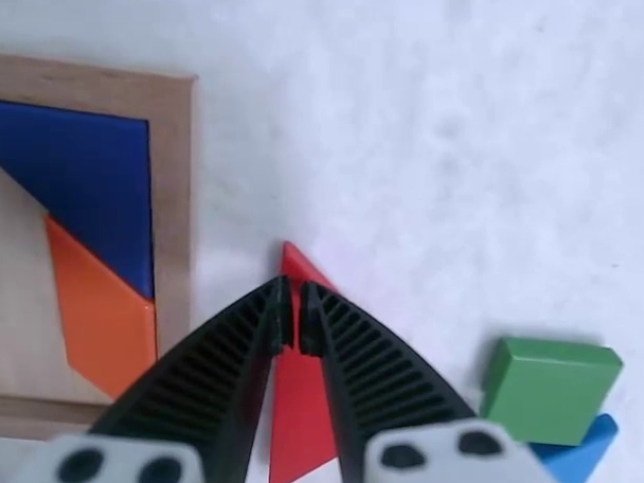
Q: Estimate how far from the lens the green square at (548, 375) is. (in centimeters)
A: 13.7 centimeters.
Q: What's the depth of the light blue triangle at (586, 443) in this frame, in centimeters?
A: 15.0 centimeters.
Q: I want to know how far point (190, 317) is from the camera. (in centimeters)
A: 13.8 centimeters.
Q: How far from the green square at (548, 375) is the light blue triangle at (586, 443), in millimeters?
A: 33 millimeters.
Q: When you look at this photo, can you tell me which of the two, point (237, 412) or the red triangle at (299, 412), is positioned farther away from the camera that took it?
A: The red triangle at (299, 412).
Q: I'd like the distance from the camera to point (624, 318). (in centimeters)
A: 13.8 centimeters.
